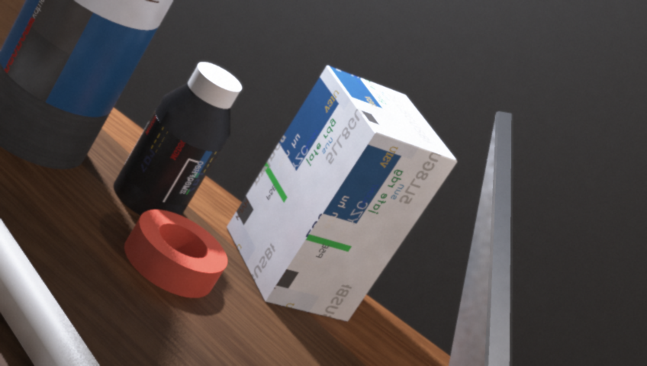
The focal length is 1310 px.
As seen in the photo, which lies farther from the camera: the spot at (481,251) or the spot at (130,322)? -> spot at (130,322)
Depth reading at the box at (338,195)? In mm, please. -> 771
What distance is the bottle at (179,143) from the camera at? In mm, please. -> 787
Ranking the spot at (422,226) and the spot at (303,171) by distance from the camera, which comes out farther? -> spot at (422,226)
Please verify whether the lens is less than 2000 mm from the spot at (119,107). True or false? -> True
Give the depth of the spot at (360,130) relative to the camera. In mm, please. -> 765
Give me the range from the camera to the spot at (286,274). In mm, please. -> 793
